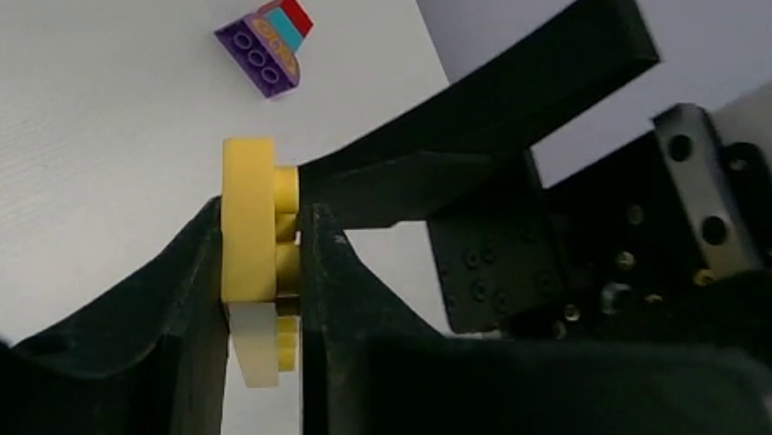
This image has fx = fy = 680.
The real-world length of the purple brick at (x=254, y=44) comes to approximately 6.2cm.
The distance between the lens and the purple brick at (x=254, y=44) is 47.7cm.
